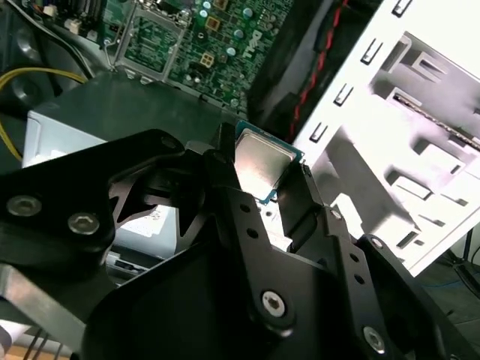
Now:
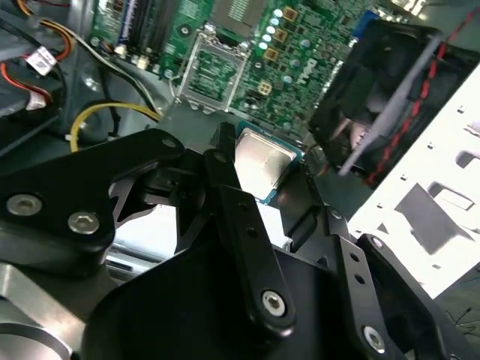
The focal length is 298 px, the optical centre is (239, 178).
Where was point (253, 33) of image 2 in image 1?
[194, 1]
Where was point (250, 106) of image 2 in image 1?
[193, 79]
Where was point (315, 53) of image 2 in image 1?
[259, 24]
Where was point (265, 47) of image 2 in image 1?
[206, 15]
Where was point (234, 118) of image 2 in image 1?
[181, 94]
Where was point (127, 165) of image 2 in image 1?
on the gripper
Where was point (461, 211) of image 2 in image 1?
[417, 199]
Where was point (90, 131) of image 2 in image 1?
[31, 103]
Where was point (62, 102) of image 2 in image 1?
out of view
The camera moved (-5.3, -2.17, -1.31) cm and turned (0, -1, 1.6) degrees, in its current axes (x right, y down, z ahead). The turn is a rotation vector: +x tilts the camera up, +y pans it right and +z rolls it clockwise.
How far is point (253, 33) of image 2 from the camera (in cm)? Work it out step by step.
Match in image 1: (194, 1)
Lens distortion: small
With the camera's turn undone = (194, 1) rotated by (0, 1, -1.6) degrees = (194, 3)
Shift in x = 194 - 253 = -59 px
Pixels from centre = 194 - 239 = -45 px
Depth = (focal length * move right - pixels from centre * move ahead) / shift = (298 * (-5.3) - (-45) * (-1.31)) / (-59) = (-1579.4 - 58.95) / (-59) = -1638.35 / (-59) = 27.8 cm
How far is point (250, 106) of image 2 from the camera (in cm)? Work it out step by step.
Match in image 1: (193, 79)
Lens distortion: small
With the camera's turn undone = (193, 79) rotated by (0, 1, -1.6) degrees = (196, 81)
Shift in x = 196 - 250 = -54 px
Pixels from centre = 196 - 239 = -43 px
Depth = (focal length * move right - pixels from centre * move ahead) / shift = (298 * (-5.3) - (-43) * (-1.31)) / (-54) = (-1579.4 - 56.33) / (-54) = -1635.73 / (-54) = 30.3 cm
